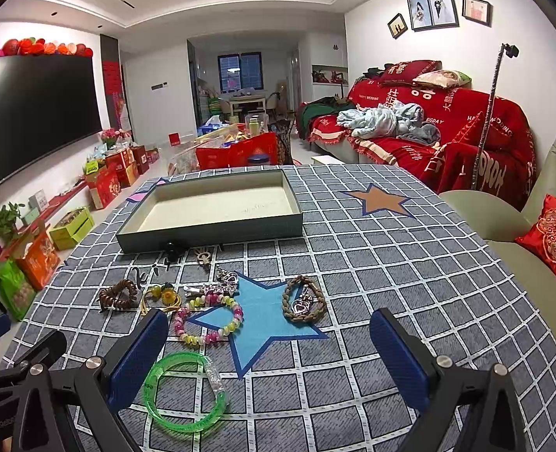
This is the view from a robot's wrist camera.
larger camera distance the spot at pixel (115,260) or the spot at pixel (383,68): The spot at pixel (383,68)
depth of the spot at pixel (402,353): 7 cm
range the spot at pixel (192,339) to the spot at pixel (383,68): 322 cm
estimated 3D distance, the spot at pixel (376,119) to the spot at pixel (85,142): 307 cm
the spot at pixel (376,119) depth: 145 cm
the spot at pixel (206,201) / the spot at pixel (402,353) distance: 44 cm
the spot at pixel (206,201) depth (from camera): 46 cm
